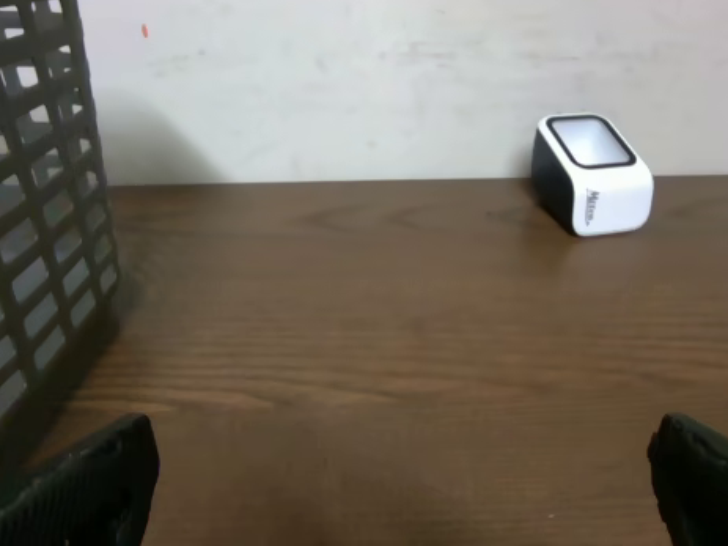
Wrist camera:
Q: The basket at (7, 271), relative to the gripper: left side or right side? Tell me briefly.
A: Going by the photo, left.
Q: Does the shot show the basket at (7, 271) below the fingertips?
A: No.
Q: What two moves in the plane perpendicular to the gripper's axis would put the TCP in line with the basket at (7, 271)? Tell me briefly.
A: Go 7.4 inches left and 1.5 inches down.
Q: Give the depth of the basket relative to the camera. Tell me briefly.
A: 9.5 inches.
